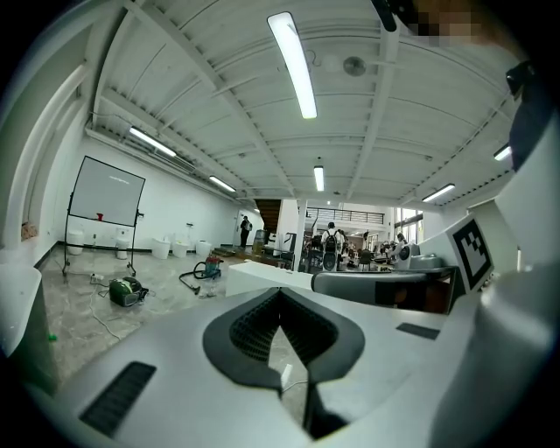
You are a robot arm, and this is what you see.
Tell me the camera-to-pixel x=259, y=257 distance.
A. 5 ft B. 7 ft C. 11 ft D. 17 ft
D
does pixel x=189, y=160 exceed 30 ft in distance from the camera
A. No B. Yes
A
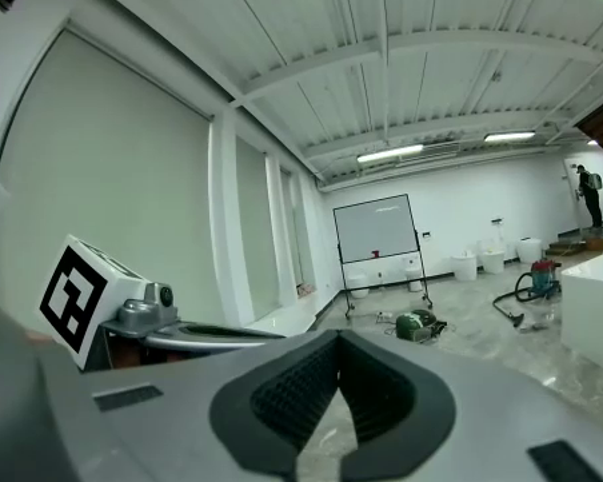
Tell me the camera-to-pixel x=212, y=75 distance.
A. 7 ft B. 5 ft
B
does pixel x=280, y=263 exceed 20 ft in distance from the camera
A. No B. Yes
A
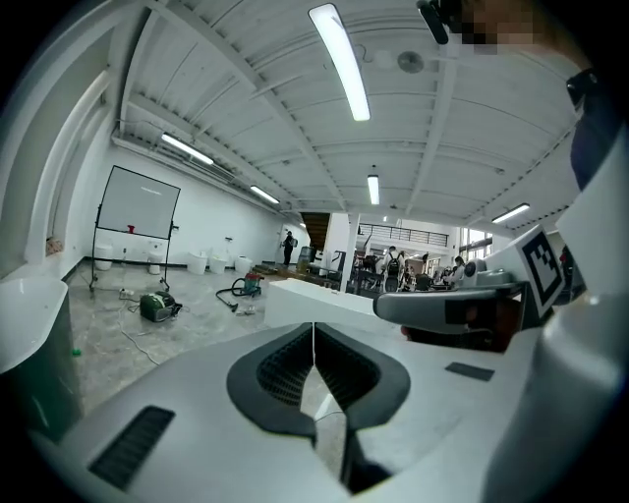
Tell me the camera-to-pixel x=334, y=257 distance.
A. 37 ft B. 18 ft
B
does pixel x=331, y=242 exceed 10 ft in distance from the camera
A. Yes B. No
A
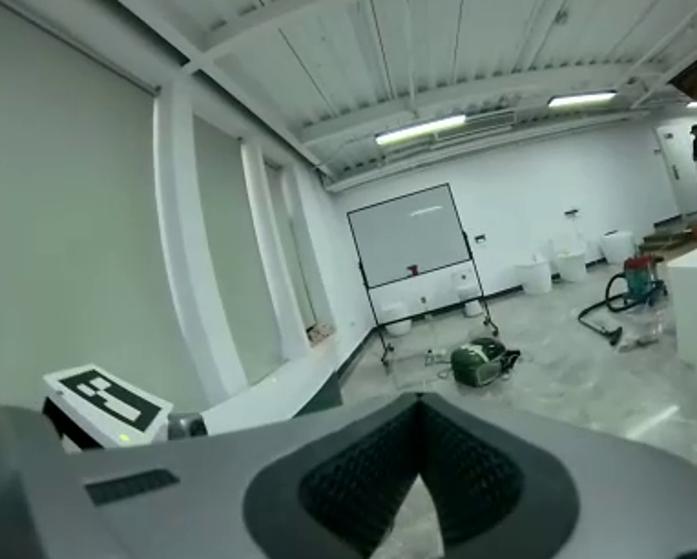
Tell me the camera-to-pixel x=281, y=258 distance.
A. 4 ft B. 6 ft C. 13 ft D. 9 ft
D
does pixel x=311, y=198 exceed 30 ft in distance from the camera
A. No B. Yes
A
